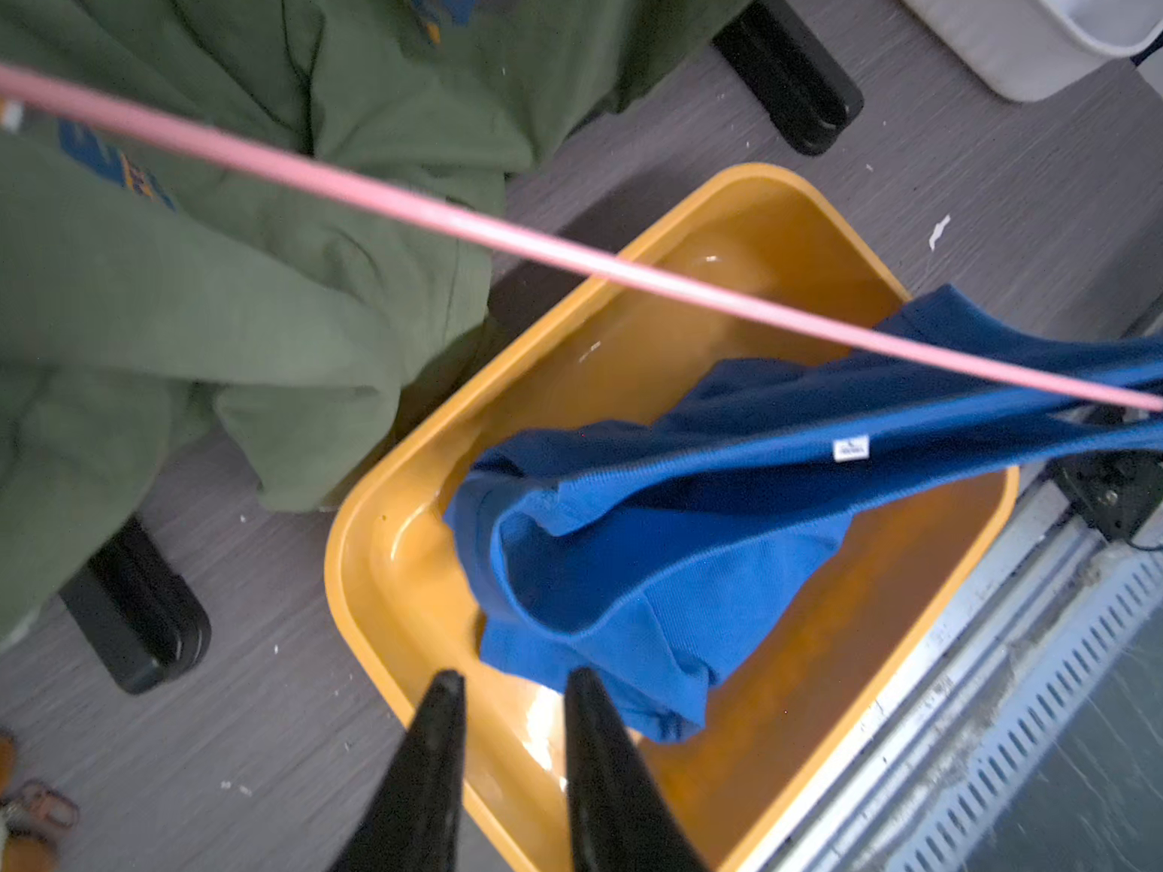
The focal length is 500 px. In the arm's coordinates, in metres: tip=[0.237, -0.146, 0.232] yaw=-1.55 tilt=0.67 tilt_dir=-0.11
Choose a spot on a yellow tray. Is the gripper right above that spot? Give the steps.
Yellow tray: pixel (616, 353)
Going straight down, the gripper lands at: (469, 577)
Offset right in the image ≈ 0.097 m
Offset up in the image ≈ 0.136 m
Image right, in the arm's axes = (cos(yaw), sin(yaw)) = (cos(-1.55), sin(-1.55)) = (0.021, -1.000)
Image up, in the arm's axes = (-sin(yaw), cos(yaw)) = (1.000, 0.021)
Move = offset right · image right + offset up · image up = 0.097 · (0.021, -1.000) + 0.136 · (1.000, 0.021) = (0.138, -0.094) m
Target = tip + move = (0.237, -0.146) + (0.138, -0.094) = (0.375, -0.240) m
Length of the move = √(0.138² + (-0.094)²) = 0.167 m
Lined up (within 0.02 m)? 0.167 ≥ 0.02, so no
